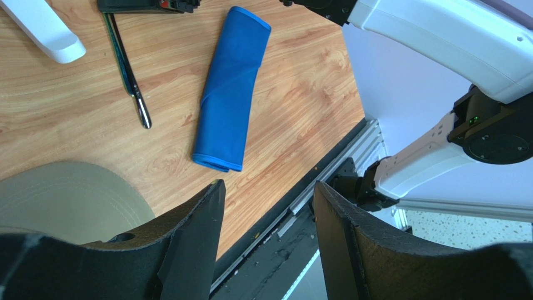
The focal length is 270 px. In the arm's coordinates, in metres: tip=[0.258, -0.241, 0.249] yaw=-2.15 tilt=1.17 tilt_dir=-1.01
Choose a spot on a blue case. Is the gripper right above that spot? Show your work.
Blue case: at (239, 52)
Going straight down, the gripper lands at: (129, 183)
Gap right in the image ≈ 0.137 m
Gap up in the image ≈ 0.203 m
Image right, in the arm's axes = (cos(yaw), sin(yaw)) = (cos(-2.15), sin(-2.15)) = (-0.547, -0.837)
Image up, in the arm's axes = (-sin(yaw), cos(yaw)) = (0.837, -0.547)
Move = gap right * image right + gap up * image up = 0.137 * (-0.547, -0.837) + 0.203 * (0.837, -0.547) = (0.095, -0.226) m
Target = tip + move = (0.258, -0.241) + (0.095, -0.226) = (0.353, -0.467) m
Length of the move = sqrt(0.095^2 + (-0.226)^2) = 0.245 m
Lined up (within 0.02 m)? 0.245 >= 0.02, so no
